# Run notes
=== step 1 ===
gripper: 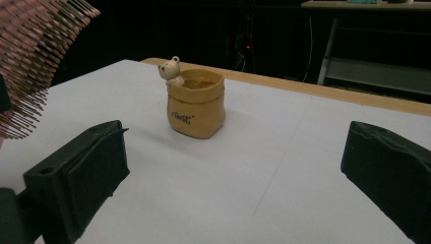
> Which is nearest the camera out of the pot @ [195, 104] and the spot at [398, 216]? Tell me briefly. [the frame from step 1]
The spot at [398, 216], I think.
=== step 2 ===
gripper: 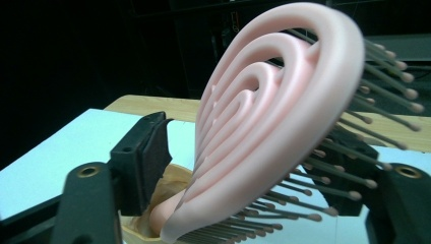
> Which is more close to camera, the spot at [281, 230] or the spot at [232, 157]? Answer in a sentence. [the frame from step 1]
The closer one is the spot at [281, 230].
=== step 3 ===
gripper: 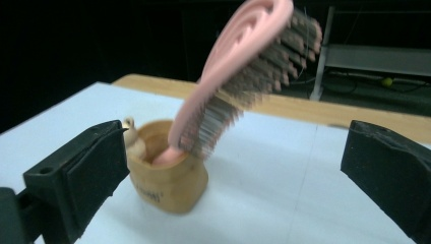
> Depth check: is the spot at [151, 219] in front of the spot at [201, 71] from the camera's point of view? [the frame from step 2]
yes
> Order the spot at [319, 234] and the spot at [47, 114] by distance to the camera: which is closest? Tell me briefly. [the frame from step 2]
The spot at [319, 234].
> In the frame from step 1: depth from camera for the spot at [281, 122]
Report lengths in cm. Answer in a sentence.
It's 33.9 centimeters away.
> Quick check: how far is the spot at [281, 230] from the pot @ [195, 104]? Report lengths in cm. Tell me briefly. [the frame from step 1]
About 16.8 centimeters.
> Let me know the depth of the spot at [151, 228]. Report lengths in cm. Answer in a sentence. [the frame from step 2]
Its depth is about 17.1 centimeters.
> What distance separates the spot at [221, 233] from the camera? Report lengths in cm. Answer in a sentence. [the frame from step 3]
The camera is 21.6 centimeters from the spot at [221, 233].
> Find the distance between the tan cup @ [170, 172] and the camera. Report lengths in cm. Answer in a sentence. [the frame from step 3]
I'd say 19.6 centimeters.
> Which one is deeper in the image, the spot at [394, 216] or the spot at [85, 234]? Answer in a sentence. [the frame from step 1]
The spot at [85, 234] is deeper.
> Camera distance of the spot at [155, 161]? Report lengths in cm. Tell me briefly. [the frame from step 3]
23.0 centimeters from the camera.
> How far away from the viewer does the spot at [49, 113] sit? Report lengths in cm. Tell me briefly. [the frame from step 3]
Depth: 44.8 centimeters.
